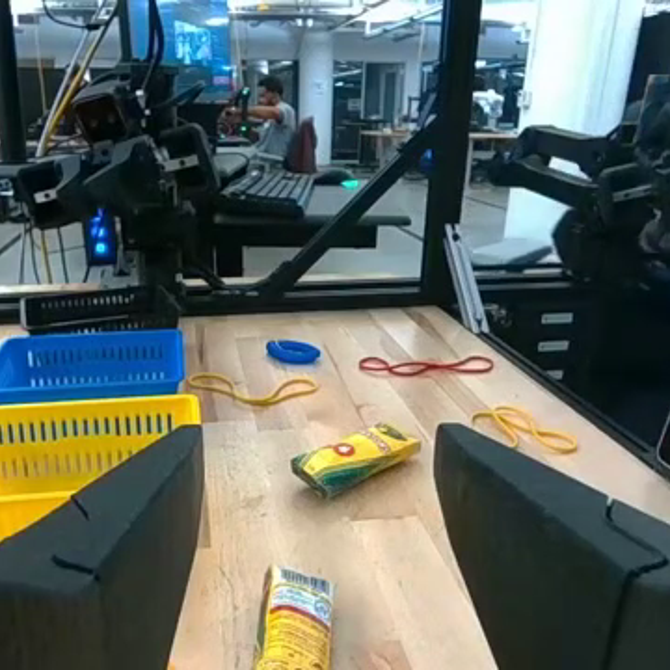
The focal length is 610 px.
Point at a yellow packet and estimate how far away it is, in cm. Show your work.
Position in the image: (298, 594)
Edge pixels: (261, 617), (329, 619)
Apparent size = √((329 − 261)² + (619 − 617)²) = 68 px
Actual size ≈ 3.2 cm
Depth = focal length × actual size / apparent size = 610 × 3.2 / 68 = 28.7 cm
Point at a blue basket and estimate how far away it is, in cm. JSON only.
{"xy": [47, 369], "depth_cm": 53.1}
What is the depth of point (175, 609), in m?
0.086
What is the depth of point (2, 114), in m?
1.129
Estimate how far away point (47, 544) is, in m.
0.063
